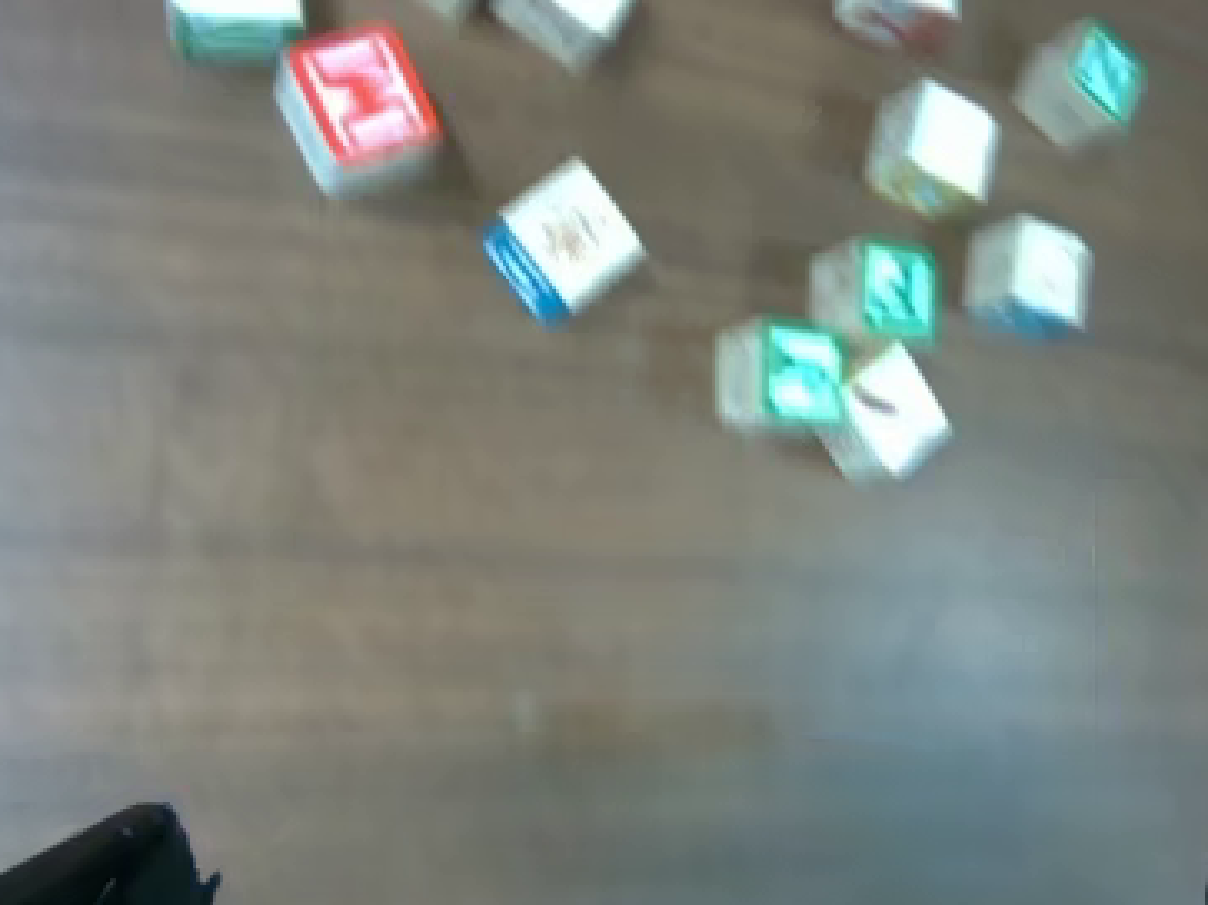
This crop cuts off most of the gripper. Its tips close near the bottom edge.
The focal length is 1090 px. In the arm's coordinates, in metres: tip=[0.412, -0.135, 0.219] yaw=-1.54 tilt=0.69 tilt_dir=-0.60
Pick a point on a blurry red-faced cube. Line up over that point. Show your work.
Blurry red-faced cube: pixel (361, 108)
Spot straight below the gripper: (364, 657)
Offset right in the picture: about -0.011 m
Offset up in the picture: about 0.144 m
Picture right, in the arm's axes = (cos(yaw), sin(yaw)) = (cos(-1.54), sin(-1.54)) = (0.031, -1.000)
Picture up, in the arm's axes = (-sin(yaw), cos(yaw)) = (1.000, 0.031)
Move = offset right * picture right + offset up * picture up = -0.011 * (0.031, -1.000) + 0.144 * (1.000, 0.031) = (0.144, 0.015) m
Target = tip + move = (0.412, -0.135) + (0.144, 0.015) = (0.556, -0.120) m
Distance to move = sqrt(0.144^2 + 0.015^2) = 0.145 m
Lined up to begin with (within 0.02 m)? 0.145 >= 0.02, so no
